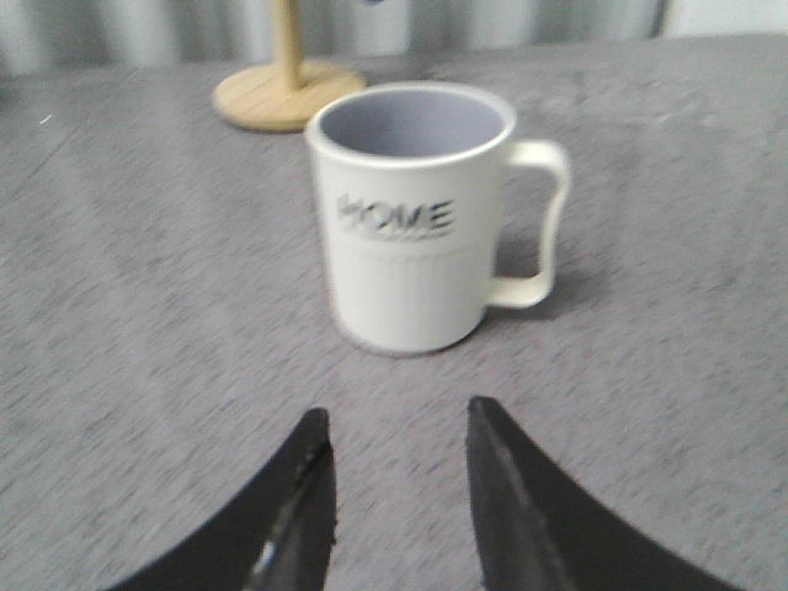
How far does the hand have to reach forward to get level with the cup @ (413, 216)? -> 0.13 m.
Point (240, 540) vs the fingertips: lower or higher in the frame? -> Lower.
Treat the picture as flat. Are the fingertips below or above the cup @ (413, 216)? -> Below.
